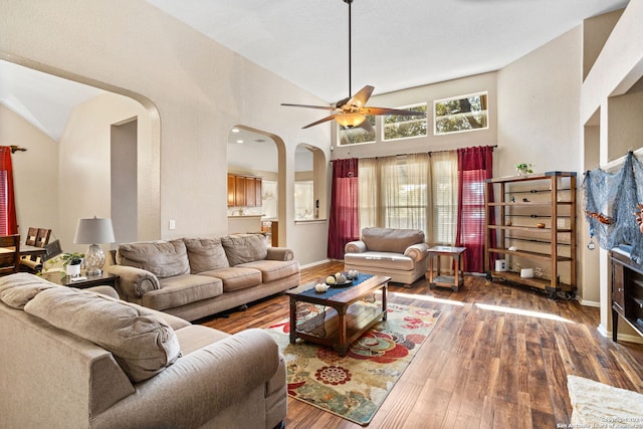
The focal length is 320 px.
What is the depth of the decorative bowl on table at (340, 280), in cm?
322.7
